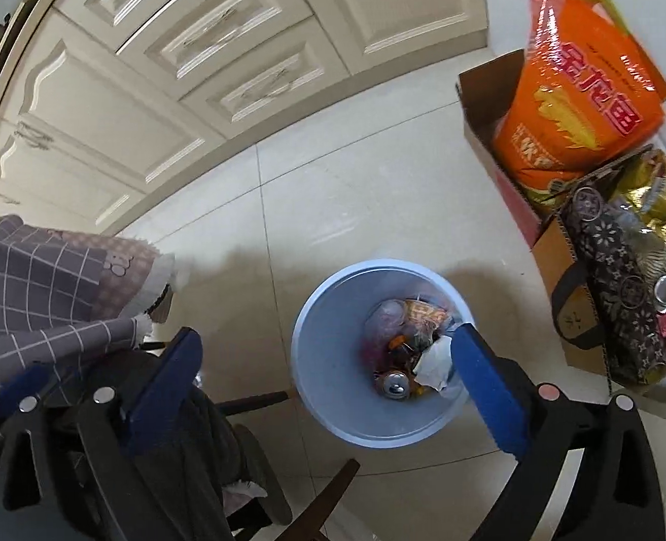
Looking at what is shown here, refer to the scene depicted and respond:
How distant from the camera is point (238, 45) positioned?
539mm

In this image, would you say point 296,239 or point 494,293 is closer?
point 494,293

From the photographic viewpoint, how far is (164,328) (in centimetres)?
91.6

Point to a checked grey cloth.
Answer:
(21,283)

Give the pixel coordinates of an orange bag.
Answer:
[584, 96]

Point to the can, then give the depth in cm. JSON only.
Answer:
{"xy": [393, 383], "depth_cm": 53.8}

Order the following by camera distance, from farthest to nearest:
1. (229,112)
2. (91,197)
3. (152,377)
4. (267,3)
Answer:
(91,197), (229,112), (267,3), (152,377)

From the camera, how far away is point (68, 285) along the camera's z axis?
26.6 centimetres

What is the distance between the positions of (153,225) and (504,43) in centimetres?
128.8

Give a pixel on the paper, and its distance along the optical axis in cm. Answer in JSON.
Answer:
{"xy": [434, 364], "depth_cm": 52.1}

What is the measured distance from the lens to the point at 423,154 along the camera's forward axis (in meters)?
0.678

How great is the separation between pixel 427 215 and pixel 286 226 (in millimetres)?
353

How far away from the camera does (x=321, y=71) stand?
2.195 ft

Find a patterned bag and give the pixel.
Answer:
(629, 293)

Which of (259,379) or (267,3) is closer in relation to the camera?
(267,3)

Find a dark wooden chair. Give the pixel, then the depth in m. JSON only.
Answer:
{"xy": [325, 496], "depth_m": 0.458}

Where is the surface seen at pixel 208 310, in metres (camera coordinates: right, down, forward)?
(-0.354, 0.118, 0.845)

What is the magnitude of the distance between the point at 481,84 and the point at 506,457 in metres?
0.753

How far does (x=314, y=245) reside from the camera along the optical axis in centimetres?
74.8

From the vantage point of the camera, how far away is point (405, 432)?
0.362 metres

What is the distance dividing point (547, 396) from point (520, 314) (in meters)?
0.567

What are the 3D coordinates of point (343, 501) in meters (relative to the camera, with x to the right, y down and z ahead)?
(0.027, 0.550, 0.592)

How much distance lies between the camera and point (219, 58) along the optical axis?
1.827ft
